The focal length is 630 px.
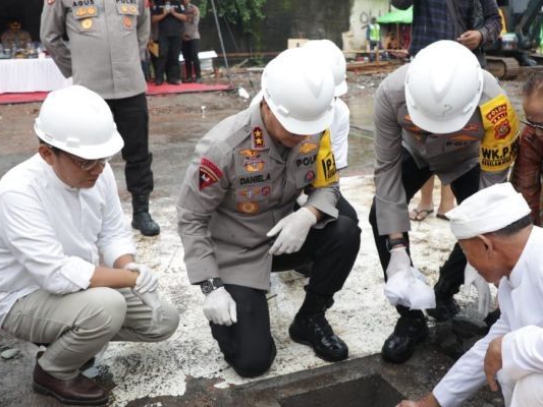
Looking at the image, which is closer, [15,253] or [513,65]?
[15,253]

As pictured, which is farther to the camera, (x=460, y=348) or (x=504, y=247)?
(x=460, y=348)

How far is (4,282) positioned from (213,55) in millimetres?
12572

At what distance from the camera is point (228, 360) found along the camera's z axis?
284 centimetres

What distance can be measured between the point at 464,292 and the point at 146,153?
233cm

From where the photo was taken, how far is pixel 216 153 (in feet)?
8.83

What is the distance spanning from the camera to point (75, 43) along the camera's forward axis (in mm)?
4250

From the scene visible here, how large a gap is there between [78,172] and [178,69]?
1057 cm

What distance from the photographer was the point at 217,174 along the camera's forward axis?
268 centimetres

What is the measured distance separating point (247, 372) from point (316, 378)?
12.0 inches

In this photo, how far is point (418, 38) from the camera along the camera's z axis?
446 cm

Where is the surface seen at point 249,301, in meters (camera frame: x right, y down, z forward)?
(-0.10, 0.44, 2.83)

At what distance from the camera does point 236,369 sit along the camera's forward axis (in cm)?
278

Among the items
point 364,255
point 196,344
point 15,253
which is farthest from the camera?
point 364,255

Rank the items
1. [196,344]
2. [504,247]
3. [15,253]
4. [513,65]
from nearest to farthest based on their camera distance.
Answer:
[504,247], [15,253], [196,344], [513,65]

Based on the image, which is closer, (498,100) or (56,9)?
(498,100)

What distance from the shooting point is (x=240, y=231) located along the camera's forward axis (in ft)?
9.49

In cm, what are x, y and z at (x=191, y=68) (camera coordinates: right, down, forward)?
(-164, -277, 1323)

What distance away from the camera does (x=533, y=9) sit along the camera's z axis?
13001 mm

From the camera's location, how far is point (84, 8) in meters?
4.21

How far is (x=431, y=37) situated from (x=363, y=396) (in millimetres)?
2668

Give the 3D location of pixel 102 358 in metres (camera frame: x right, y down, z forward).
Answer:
(-0.78, 0.72, 2.98)

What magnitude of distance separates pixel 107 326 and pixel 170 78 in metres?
10.7
